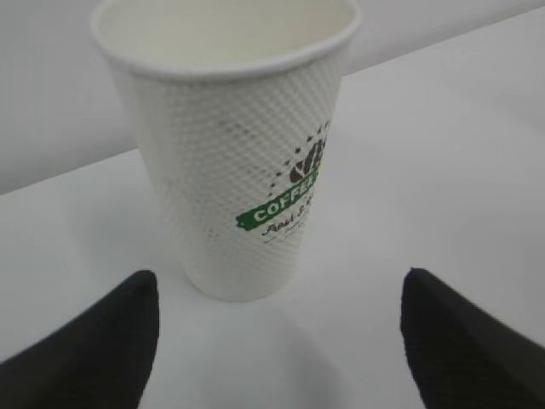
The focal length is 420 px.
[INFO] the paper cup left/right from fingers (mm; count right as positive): -14
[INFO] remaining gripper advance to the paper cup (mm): 8
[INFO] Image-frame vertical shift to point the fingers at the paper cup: up
